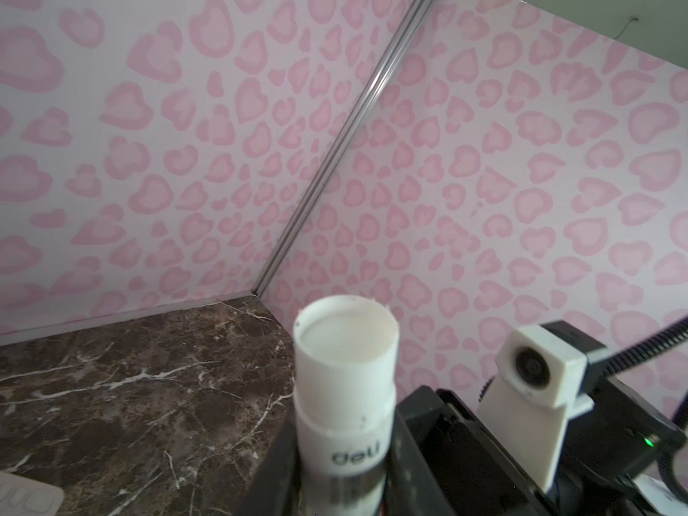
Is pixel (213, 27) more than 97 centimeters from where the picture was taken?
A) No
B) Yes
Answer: A
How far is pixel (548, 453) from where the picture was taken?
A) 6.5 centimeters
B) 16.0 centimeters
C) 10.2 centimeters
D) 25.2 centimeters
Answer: B
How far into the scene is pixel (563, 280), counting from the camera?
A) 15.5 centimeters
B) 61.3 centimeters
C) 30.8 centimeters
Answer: B
